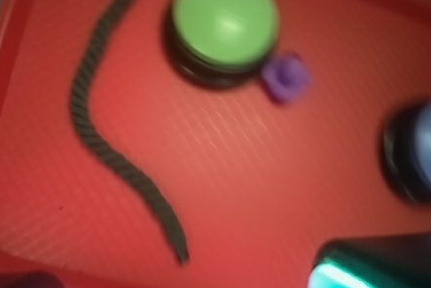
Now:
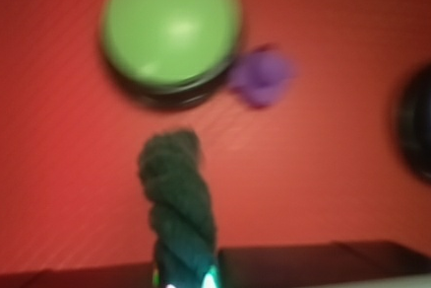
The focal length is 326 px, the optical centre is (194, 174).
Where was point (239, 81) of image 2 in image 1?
[267, 77]
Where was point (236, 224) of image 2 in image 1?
[239, 194]
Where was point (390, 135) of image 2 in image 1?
[375, 151]
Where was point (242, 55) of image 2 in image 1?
[272, 59]
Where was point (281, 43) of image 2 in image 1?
[304, 59]
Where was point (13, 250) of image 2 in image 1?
[45, 174]
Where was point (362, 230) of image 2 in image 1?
[340, 223]
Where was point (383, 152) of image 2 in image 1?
[367, 163]
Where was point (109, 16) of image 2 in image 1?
[180, 0]
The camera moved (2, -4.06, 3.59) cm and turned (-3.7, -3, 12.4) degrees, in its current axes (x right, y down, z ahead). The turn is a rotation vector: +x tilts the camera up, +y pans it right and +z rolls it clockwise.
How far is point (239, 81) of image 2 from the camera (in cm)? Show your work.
In image 1: (267, 77)
Lens distortion: small
With the camera's turn undone = (267, 77) rotated by (3.7, 3, -12.4) degrees = (261, 37)
Shift in y = 37 − 81 = -44 px
Pixels from centre = 37 − 174 = -137 px
Depth = (focal length × move down − pixels from centre × move ahead) / shift = (326 × (-4.06) − (-137) × 3.59) / (-44) = (-1323.56 − (-491.83)) / (-44) = -831.73 / (-44) = 18.9 cm
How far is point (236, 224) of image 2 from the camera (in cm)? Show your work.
In image 1: (239, 194)
Lens distortion: small
With the camera's turn undone = (239, 194) rotated by (3.7, 3, -12.4) degrees = (257, 161)
Shift in y = 161 − 224 = -63 px
Pixels from centre = 161 − 174 = -13 px
Depth = (focal length × move down − pixels from centre × move ahead) / shift = (326 × (-4.06) − (-13) × 3.59) / (-63) = (-1323.56 − (-46.67)) / (-63) = -1276.89 / (-63) = 20.3 cm
